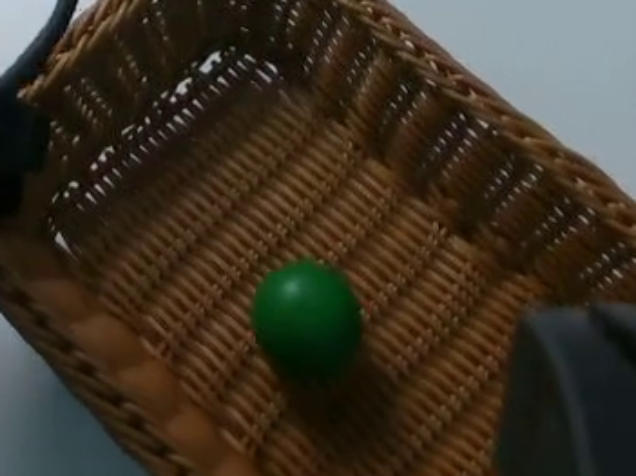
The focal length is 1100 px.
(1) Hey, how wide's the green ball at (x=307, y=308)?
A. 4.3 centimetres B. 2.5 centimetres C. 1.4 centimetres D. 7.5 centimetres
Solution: A.
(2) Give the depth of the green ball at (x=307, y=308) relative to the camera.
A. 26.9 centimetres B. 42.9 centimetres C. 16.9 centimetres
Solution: B.
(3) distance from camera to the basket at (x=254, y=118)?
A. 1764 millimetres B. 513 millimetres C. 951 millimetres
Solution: B.
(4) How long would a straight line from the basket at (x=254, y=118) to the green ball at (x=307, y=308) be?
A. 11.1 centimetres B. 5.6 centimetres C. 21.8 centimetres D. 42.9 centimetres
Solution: A.
